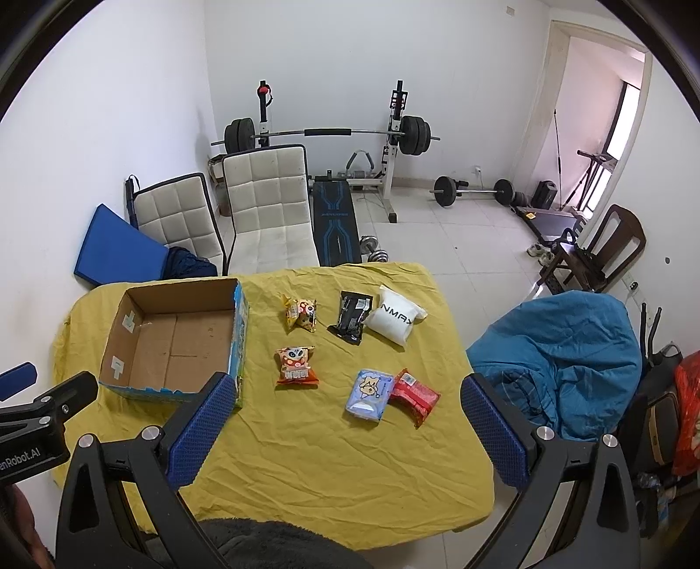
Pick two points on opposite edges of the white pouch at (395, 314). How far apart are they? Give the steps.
Physical size ~ 10.3 cm
Edges: (383, 336), (405, 297)
Apparent size = sqrt((405 - 383)**2 + (336 - 297)**2) = 45 px
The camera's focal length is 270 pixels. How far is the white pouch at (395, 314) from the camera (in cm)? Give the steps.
Distance from the camera = focal length * physical size / apparent size = 270 * 10.3 / 45 = 61.8 cm
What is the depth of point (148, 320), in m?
0.576
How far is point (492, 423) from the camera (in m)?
0.081
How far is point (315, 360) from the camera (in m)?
0.563
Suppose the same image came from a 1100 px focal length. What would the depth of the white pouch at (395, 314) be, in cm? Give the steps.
Distance from the camera = focal length * physical size / apparent size = 1100 * 10.3 / 45 = 251.8 cm
